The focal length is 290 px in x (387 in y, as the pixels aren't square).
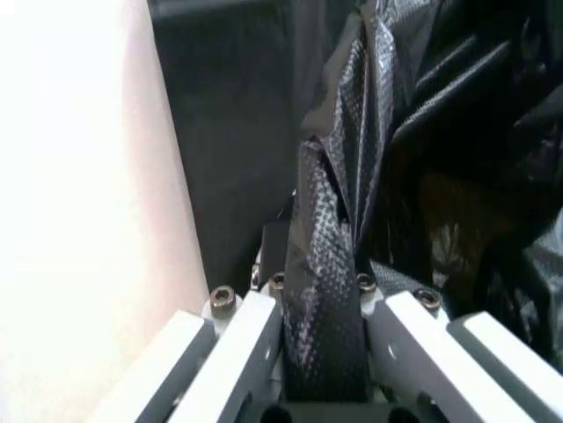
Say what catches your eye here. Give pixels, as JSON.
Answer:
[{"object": "garbage bag", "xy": [320, 265]}]

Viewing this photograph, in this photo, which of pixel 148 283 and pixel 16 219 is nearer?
pixel 16 219

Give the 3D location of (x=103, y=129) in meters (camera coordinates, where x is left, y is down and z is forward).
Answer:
(0.147, -0.051, 0.236)

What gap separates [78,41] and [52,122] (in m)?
0.050

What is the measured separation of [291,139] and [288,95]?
33 millimetres

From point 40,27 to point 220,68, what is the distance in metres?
0.127

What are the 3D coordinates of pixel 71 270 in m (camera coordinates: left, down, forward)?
(0.179, 0.037, 0.243)

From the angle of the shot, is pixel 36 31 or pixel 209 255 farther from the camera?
pixel 209 255

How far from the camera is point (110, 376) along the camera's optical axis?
28.2 centimetres

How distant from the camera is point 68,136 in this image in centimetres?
22.3

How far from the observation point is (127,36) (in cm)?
23.2

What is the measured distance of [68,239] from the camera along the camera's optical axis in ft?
0.777

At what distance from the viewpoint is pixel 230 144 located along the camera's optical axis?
269 millimetres

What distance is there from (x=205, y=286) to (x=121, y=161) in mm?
136

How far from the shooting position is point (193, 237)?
306mm

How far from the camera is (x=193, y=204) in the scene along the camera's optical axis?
268 millimetres

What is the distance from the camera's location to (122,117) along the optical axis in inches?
9.54

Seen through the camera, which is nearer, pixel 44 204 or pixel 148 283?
pixel 44 204
